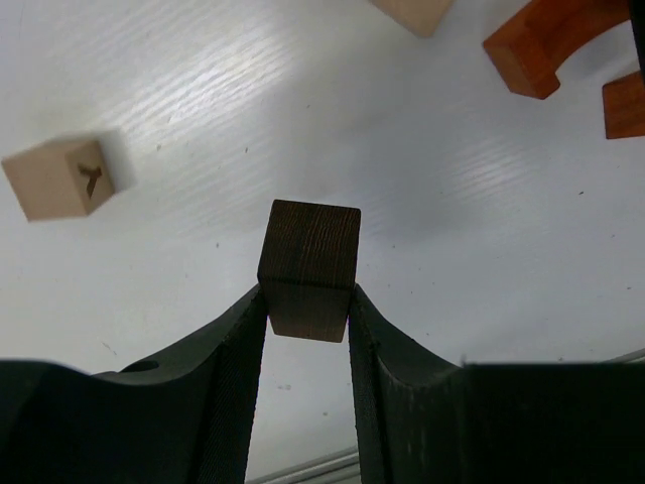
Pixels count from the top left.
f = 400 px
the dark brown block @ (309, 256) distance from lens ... 5 inches.
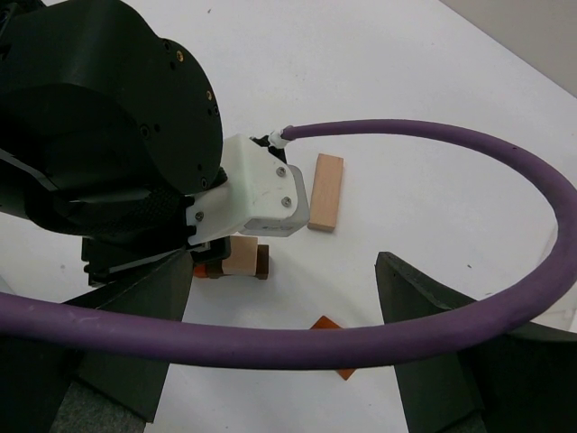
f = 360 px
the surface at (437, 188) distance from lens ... 17 inches.
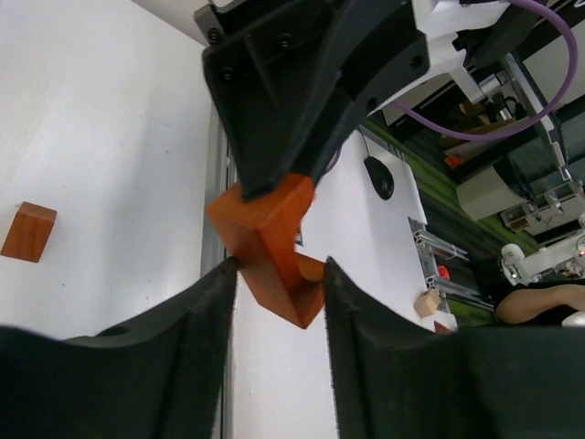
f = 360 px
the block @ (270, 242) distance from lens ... 5 inches.
